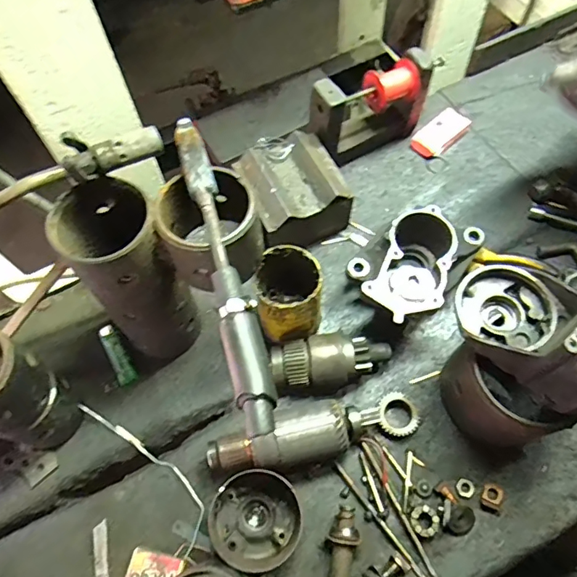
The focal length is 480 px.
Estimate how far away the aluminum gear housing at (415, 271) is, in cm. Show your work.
Endpoints: (385, 309), (475, 227)
True span ≈ 14.9 cm
Span in the image = √((475 − 385)² + (309 − 227)²) = 122 px
Distance from the camera = focal length × true span ÷ span in the image = 480 × 14.9 ÷ 122 = 58.6 cm
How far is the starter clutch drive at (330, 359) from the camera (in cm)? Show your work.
Endpoints: (270, 366), (391, 355)
True span ≈ 14.1 cm
Span in the image = √((391 − 270)² + (366 − 355)²) = 121 px
Distance from the camera = focal length × true span ÷ span in the image = 480 × 14.1 ÷ 121 = 55.9 cm
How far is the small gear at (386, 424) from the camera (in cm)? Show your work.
Endpoints: (399, 392), (399, 438)
True span ≈ 5.3 cm
Span in the image = 438 − 392 = 46 px
Distance from the camera = focal length × true span ÷ span in the image = 480 × 5.3 ÷ 46 = 55.3 cm
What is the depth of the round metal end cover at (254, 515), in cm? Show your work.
Endpoints: (254, 469), (254, 574)
True span ≈ 10.8 cm
Span in the image = 574 − 469 = 105 px
Distance from the camera = focal length × true span ÷ span in the image = 480 × 10.8 ÷ 105 = 49.4 cm
